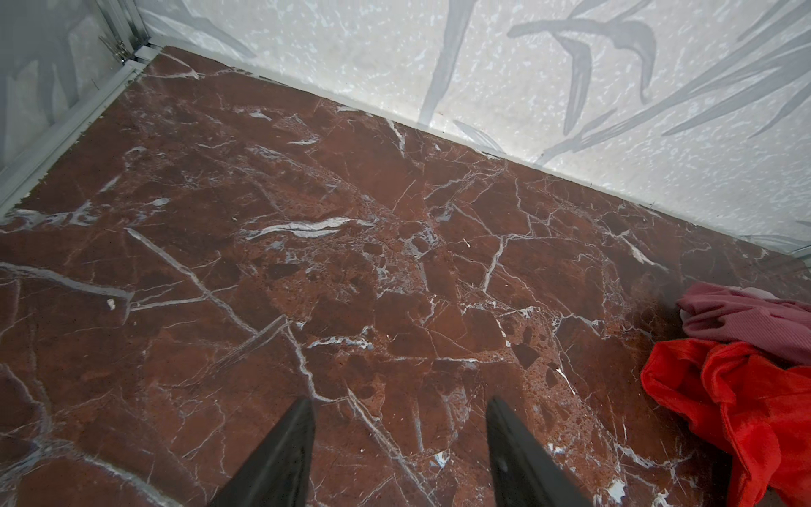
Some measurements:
<question>Would a gripper starting at the left edge of the image have less or more risk of hitting the red cloth at 730,418 than one at the right edge?
A: less
B: more</question>
<answer>A</answer>
<question>If a grasp were aimed at the exact centre of this view, on which side of the red cloth at 730,418 would the gripper close, right or left?
A: left
B: right</question>
<answer>A</answer>
